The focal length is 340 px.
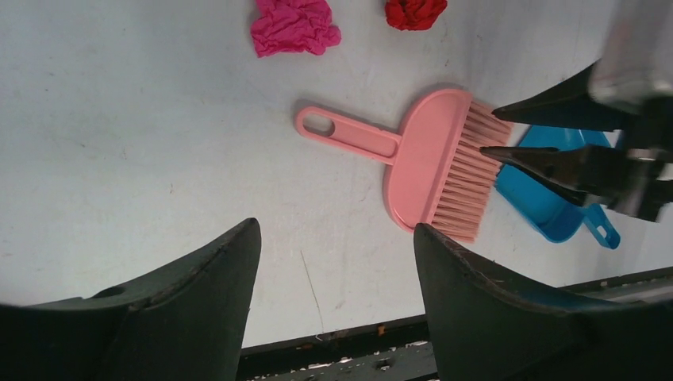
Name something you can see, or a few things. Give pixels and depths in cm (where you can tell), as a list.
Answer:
- red scrap (415, 11)
- pink scrap (295, 24): 20.3 cm

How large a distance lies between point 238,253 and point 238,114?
11.8 cm

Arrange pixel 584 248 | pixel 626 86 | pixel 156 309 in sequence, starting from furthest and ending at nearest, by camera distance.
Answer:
1. pixel 584 248
2. pixel 626 86
3. pixel 156 309

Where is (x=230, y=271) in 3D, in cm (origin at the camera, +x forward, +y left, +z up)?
(11.2, 3.5, -2.6)

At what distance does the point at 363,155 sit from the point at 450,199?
9.7 cm

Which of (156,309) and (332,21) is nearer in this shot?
(156,309)

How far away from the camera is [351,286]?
0.903 feet

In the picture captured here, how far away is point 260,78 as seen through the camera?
0.211 m

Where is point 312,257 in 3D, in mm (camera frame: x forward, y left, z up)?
(255, 19, -49)

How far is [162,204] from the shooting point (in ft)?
0.672

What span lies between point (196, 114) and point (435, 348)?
0.176 meters

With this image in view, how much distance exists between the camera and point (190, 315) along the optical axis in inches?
3.27

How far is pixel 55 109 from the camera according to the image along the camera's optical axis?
0.174 meters

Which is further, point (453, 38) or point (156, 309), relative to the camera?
point (453, 38)

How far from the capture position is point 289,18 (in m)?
0.200

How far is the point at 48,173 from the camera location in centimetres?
17.9

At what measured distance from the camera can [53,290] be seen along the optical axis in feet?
0.630

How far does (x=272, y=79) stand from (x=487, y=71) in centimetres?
18.1
